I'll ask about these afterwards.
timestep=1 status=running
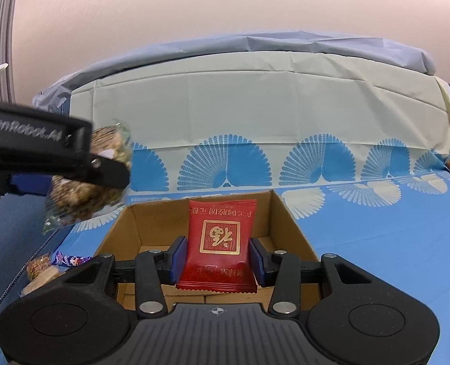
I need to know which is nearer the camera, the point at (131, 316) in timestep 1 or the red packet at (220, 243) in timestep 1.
the point at (131, 316) in timestep 1
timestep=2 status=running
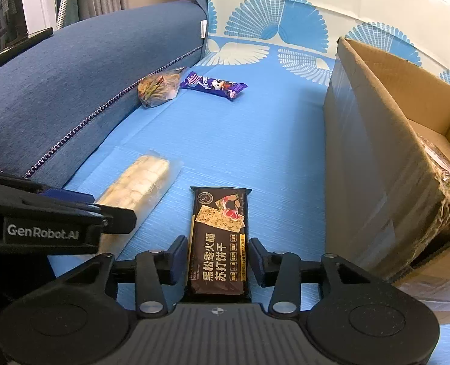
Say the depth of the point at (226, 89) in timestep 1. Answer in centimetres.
61.8 cm
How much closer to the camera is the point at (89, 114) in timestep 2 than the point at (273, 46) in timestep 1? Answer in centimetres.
35.5 cm
